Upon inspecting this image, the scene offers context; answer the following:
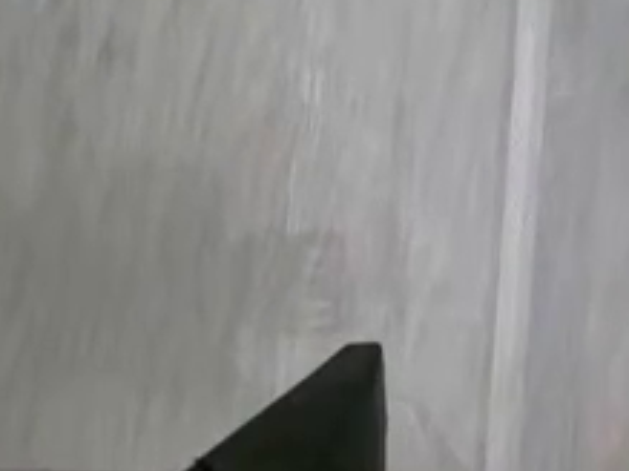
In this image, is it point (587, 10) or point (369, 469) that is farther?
point (587, 10)

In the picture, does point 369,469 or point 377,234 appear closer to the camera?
point 369,469

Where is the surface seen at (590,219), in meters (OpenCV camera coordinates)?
(0.086, -0.005, 0.284)

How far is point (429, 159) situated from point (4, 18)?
0.121 metres

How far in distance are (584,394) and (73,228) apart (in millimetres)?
160

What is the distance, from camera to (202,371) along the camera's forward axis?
0.268 m

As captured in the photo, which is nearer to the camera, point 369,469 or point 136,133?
point 369,469

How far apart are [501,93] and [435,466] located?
4.51 inches

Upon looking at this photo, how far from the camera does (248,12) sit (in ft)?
0.870

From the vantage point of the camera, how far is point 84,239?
0.858 ft

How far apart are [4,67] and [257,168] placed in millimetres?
70

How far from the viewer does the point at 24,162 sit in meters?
0.258

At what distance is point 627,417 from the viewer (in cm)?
28.9

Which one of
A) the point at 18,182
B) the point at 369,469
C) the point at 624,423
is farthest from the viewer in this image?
the point at 624,423

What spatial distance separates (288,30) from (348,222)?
5.7cm

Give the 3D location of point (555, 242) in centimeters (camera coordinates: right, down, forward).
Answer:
(7.5, 0.2, 28.2)

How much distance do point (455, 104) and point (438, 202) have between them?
0.097 feet

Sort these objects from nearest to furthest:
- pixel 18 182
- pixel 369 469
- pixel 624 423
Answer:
pixel 369 469 < pixel 18 182 < pixel 624 423

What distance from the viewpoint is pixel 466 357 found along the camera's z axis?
28.0 centimetres

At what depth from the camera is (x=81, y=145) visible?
0.854ft

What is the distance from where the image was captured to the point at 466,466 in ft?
0.924

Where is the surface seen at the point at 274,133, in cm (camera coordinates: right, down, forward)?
(-1.0, -2.9, 26.8)

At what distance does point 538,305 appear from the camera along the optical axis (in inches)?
11.12
